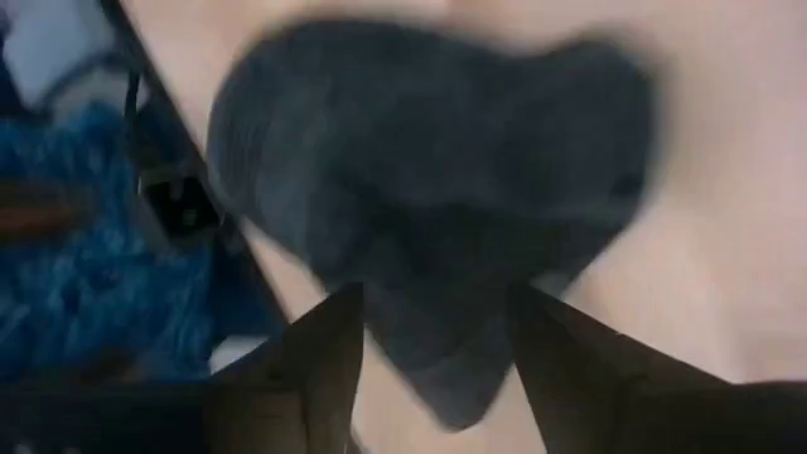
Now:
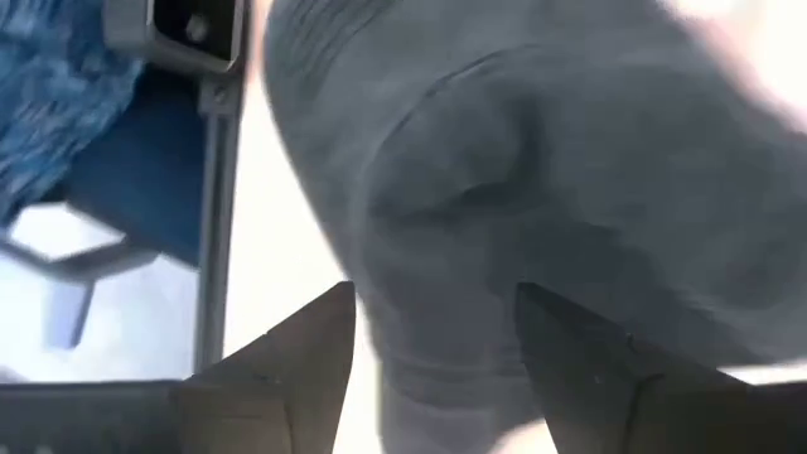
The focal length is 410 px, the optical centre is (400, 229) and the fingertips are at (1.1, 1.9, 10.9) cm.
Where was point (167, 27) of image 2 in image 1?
[174, 226]
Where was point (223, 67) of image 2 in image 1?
[219, 225]
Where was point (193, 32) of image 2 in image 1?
[187, 219]
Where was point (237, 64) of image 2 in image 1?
[226, 219]
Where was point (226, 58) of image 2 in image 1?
[217, 220]
